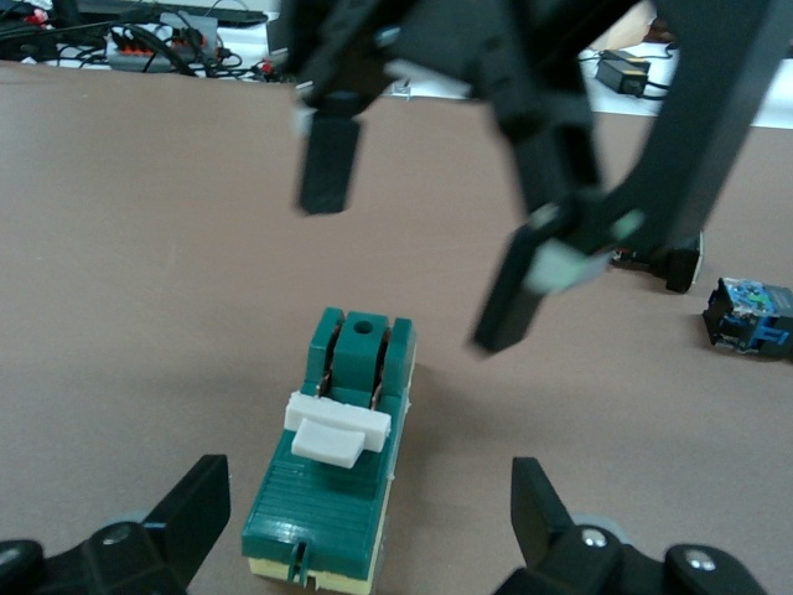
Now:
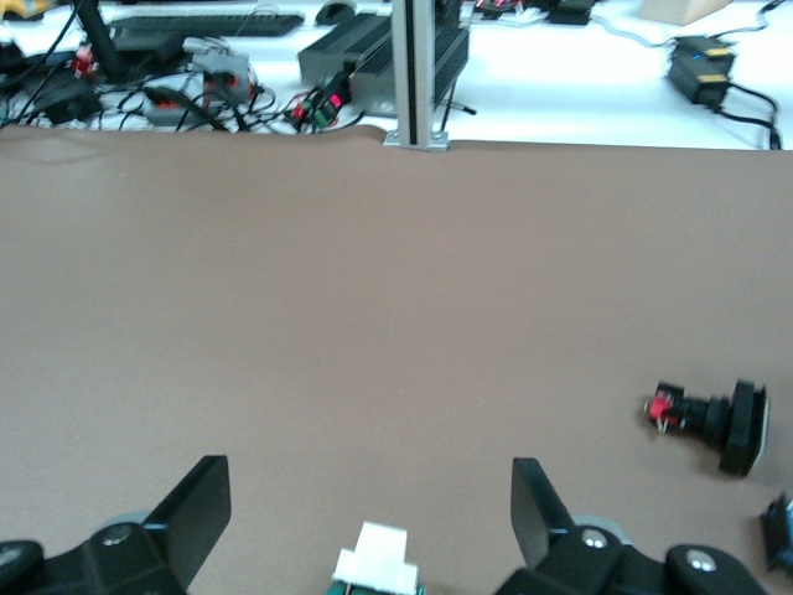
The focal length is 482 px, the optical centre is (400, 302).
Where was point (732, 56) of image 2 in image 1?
[648, 63]
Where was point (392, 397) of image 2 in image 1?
[368, 240]
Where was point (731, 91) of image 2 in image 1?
[649, 87]
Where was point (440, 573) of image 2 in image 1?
[424, 349]
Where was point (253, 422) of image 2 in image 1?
[229, 253]
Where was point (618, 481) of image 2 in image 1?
[582, 294]
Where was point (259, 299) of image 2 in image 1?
[232, 178]
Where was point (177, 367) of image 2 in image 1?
[148, 217]
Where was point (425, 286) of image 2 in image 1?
[395, 176]
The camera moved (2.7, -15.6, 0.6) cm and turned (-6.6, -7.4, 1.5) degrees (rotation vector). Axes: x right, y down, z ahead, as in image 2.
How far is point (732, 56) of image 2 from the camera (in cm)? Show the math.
Same point in image 1: (648, 63)
Lens distortion: small
Without the rotation = (648, 63) rotated by (6.6, 7.4, -1.5) degrees = (747, -44)
Disparity in y = -44 - 56 = -100 px
Pixels from centre = -44 - 302 = -346 px
Depth = (focal length × move down - pixels from centre × move ahead) / disparity = (482 × (-15.6) - (-346) × 0.6) / (-100) = (-7519.2 - (-207.6)) / (-100) = -7311.6 / (-100) = 73.1 cm
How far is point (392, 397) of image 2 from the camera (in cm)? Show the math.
Same point in image 1: (368, 240)
Lens distortion: small
Without the rotation = (368, 240) rotated by (6.6, 7.4, -1.5) degrees = (428, 182)
Disparity in y = 182 - 397 = -215 px
Pixels from centre = 182 - 302 = -120 px
Depth = (focal length × move down - pixels from centre × move ahead) / disparity = (482 × (-15.6) - (-120) × 0.6) / (-215) = (-7519.2 - (-72)) / (-215) = -7447.2 / (-215) = 34.6 cm
